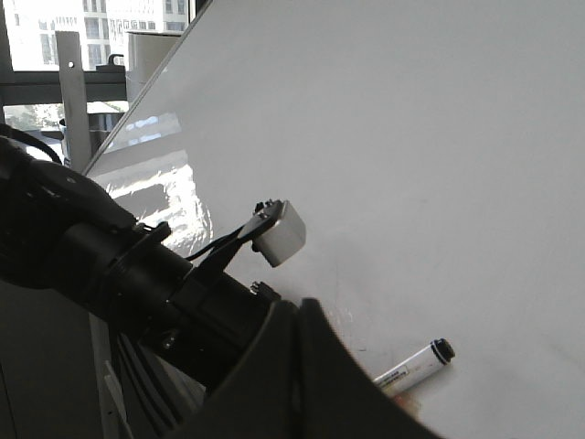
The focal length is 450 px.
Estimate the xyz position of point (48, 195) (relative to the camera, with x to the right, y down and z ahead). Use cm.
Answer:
(-14.4, -0.9, 26.2)

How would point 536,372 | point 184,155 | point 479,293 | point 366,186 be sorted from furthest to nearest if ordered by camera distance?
1. point 184,155
2. point 366,186
3. point 479,293
4. point 536,372

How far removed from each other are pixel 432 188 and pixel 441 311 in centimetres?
10.0

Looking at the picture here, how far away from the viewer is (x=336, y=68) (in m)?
0.517

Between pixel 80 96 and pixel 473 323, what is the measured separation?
2.470 ft

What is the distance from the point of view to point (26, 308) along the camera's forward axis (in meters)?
0.931

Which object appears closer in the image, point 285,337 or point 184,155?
point 285,337

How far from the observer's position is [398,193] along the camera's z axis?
0.380 meters

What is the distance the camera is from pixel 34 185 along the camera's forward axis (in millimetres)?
261

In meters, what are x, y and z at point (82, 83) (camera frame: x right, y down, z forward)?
(-0.371, -0.220, 0.785)

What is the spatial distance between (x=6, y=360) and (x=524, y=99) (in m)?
1.094

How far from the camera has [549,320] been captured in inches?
10.66

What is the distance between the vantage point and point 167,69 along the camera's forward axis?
0.857m

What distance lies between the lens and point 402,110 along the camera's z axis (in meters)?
0.421

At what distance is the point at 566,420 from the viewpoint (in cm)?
24.6

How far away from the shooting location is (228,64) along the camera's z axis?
2.289 feet

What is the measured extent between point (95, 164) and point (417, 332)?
723 mm

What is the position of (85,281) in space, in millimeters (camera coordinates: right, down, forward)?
(-126, 42, 269)

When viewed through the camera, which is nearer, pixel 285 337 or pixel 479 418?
pixel 285 337

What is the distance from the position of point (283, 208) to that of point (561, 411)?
195 mm

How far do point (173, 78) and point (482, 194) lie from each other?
64.4 cm

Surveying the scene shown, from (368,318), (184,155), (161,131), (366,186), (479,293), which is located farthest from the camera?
(161,131)
